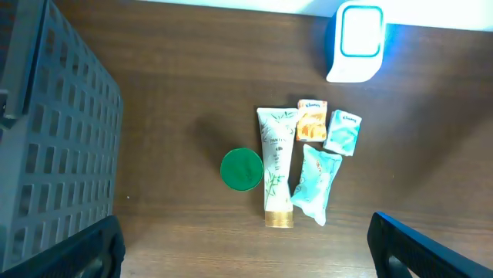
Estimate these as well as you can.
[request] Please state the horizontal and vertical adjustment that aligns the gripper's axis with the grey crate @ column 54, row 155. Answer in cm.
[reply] 20.1 left, then 5.6 down
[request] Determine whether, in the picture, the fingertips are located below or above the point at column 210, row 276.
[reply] above
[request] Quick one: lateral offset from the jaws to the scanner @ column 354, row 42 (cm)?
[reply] 18.8 right
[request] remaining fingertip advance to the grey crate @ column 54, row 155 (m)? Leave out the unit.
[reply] 0.152
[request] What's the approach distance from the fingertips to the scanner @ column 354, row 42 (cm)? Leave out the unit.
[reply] 39.8
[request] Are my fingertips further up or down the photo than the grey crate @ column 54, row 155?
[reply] down
